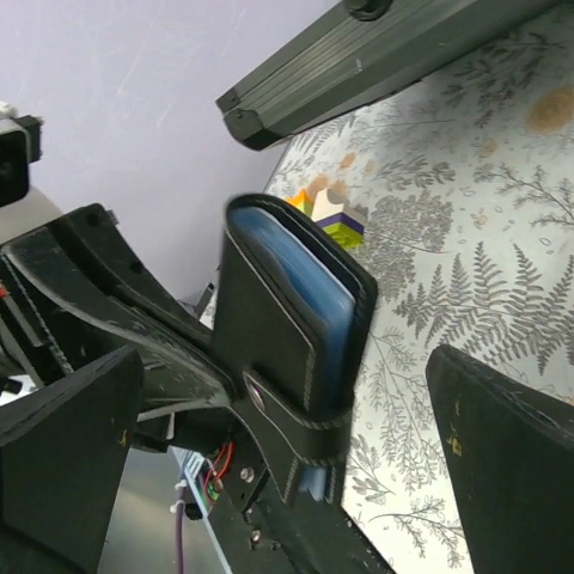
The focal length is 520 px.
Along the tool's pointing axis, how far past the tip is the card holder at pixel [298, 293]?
0.018m
